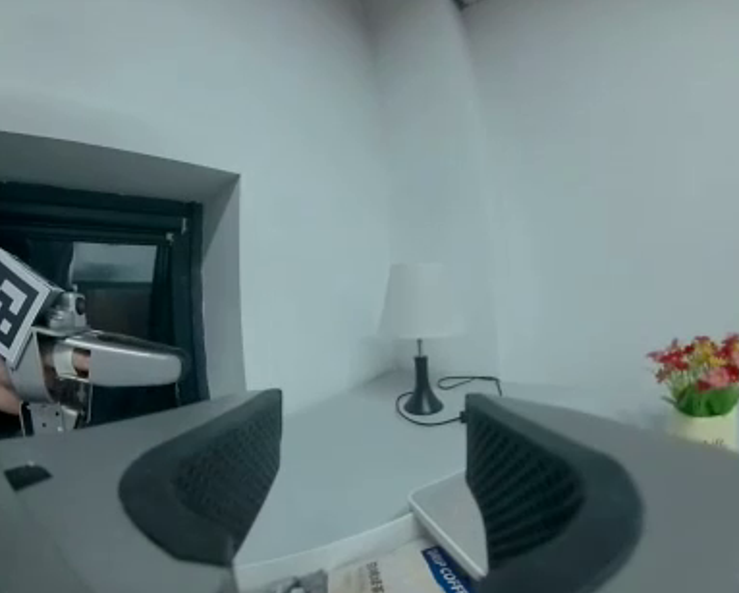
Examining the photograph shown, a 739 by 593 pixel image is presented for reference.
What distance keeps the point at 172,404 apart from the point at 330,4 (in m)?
1.646

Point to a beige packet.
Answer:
(381, 590)

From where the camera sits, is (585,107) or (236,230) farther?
(585,107)

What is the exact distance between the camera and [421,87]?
0.952 m

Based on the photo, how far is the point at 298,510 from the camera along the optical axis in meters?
0.390

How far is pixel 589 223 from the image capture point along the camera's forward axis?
0.817 meters

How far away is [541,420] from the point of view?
2.88 inches

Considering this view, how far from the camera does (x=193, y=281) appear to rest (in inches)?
31.30

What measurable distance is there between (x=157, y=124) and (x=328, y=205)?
0.518 m

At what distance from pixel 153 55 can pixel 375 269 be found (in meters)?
0.906

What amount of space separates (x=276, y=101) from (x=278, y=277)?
0.517 meters

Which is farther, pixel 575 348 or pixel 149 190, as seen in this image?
pixel 575 348

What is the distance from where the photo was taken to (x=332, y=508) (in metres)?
0.394

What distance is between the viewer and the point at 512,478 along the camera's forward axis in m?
0.073

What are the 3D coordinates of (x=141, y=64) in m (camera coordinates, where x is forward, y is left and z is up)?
(0.423, 0.518, 0.499)

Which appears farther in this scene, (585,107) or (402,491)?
(585,107)

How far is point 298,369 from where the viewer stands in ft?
2.510

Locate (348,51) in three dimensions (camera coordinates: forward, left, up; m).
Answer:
(0.945, 0.087, 1.002)
